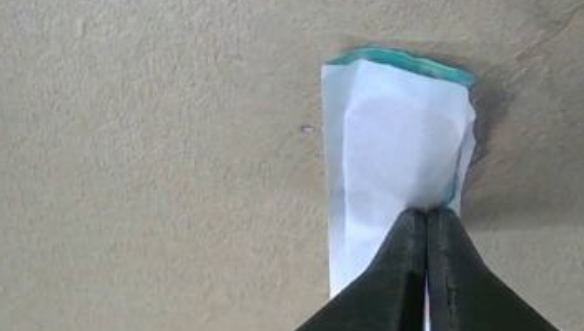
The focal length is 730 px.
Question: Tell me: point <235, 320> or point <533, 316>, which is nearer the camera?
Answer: point <533, 316>

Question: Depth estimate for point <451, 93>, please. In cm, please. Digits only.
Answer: 12.7

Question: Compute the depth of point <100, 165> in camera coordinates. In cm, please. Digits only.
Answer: 16.1

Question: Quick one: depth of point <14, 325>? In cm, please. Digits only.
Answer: 20.3

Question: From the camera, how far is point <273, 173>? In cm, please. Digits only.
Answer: 15.2

